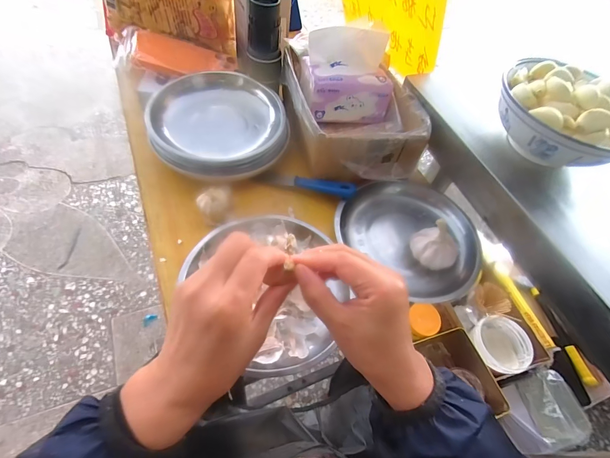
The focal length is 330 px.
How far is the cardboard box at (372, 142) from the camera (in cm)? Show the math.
Edge pixels: (293, 114), (428, 115)
Physical size parallel to the image plane ≈ 19.6 cm
Size in pixels = sqrt((428 - 293)^2 + (115 - 114)^2) = 135 px
Distance = focal length * physical size / size in pixels = 330 * 19.6 / 135 = 47.9 cm
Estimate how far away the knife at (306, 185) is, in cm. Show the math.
Edge pixels: (255, 179), (356, 192)
Physical size parallel to the image plane ≈ 14.0 cm
Size in pixels = sqrt((356 - 255)^2 + (192 - 179)^2) = 102 px
Distance = focal length * physical size / size in pixels = 330 * 14.0 / 102 = 45.3 cm
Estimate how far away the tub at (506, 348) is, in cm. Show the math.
Edge pixels: (472, 342), (531, 342)
Physical size parallel to the image plane ≈ 13.8 cm
Size in pixels = 531 - 472 = 59 px
Distance = focal length * physical size / size in pixels = 330 * 13.8 / 59 = 77.2 cm
